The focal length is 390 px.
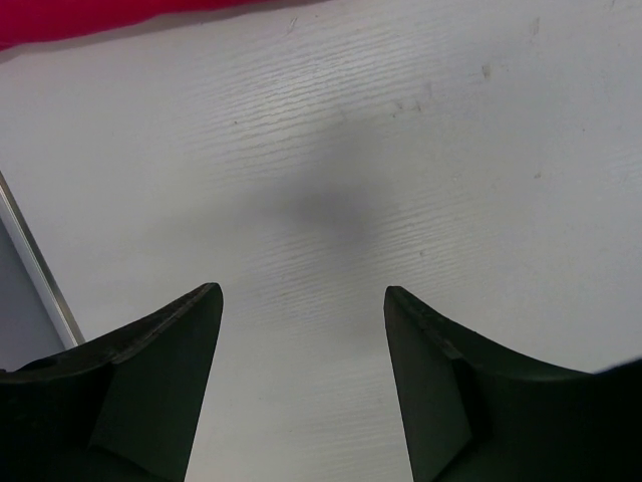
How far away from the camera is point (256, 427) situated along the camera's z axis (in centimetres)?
27.2

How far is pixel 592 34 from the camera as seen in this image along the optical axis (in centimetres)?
19.1

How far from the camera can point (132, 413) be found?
7.9 cm

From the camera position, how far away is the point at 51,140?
0.726ft

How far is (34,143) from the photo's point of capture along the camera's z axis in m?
0.222

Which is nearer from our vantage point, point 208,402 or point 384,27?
point 384,27

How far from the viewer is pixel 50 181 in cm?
22.9

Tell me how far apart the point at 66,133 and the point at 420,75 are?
0.649ft

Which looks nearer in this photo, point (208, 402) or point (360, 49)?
point (360, 49)

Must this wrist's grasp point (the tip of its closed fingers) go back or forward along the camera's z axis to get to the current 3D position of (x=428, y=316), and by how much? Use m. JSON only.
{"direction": "back", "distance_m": 0.044}

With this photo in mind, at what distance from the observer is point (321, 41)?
0.199 meters

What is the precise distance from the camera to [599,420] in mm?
42

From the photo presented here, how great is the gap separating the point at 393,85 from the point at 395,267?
100 millimetres

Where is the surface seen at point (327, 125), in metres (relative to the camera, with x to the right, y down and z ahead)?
(0.006, -0.066, 0.211)

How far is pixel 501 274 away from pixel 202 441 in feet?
0.760

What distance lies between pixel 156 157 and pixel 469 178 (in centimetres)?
17.5

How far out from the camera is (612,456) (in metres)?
0.040

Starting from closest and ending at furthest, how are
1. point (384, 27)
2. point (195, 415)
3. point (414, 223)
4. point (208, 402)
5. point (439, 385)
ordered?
1. point (439, 385)
2. point (195, 415)
3. point (384, 27)
4. point (414, 223)
5. point (208, 402)

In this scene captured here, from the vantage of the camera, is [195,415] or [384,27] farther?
[384,27]

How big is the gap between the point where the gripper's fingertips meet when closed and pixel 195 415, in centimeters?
5.6

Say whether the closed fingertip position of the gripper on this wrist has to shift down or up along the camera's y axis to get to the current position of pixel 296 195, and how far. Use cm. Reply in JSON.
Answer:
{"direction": "up", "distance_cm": 4.6}

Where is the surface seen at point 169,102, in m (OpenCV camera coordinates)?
(-0.080, -0.078, 0.212)

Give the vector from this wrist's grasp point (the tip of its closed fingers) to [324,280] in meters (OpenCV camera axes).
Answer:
(0.010, 0.003, 0.088)

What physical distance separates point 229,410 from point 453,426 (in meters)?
0.226

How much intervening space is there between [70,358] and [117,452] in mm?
20

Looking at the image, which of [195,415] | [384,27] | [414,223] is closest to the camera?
[195,415]

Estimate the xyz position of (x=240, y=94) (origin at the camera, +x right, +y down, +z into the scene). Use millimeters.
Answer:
(-41, -81, 209)
